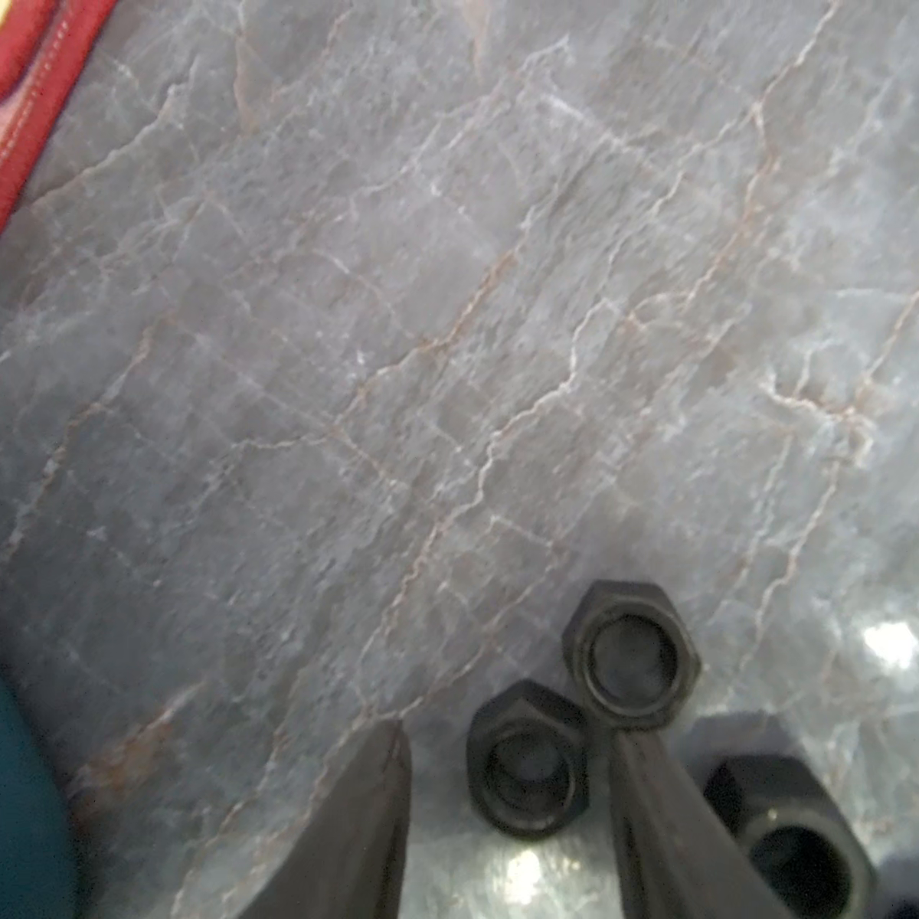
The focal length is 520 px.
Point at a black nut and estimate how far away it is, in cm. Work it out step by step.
Position in the image: (529, 729)
Edge pixels: (466, 760), (586, 758)
Size in the image = √((586 - 466)² + (760 - 758)²) = 120 px
Actual size ≈ 2.2 cm
Distance from the camera = focal length · actual size / size in the image = 520 · 2.2 / 120 = 9.5 cm
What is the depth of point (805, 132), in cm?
9.6
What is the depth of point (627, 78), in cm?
9.9
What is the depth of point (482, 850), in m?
0.101
